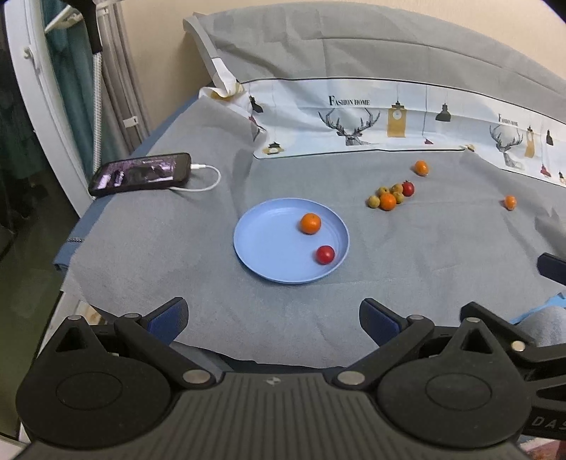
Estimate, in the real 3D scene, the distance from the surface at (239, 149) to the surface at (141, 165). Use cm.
approximately 22.4 cm
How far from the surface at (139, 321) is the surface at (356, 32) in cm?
approximately 80.8 cm
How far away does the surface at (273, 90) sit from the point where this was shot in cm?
approximately 66.0 cm
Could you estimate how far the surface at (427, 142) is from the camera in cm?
approximately 67.9 cm
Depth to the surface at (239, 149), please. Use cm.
approximately 52.5 cm
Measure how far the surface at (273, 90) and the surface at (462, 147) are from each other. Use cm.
approximately 59.0 cm
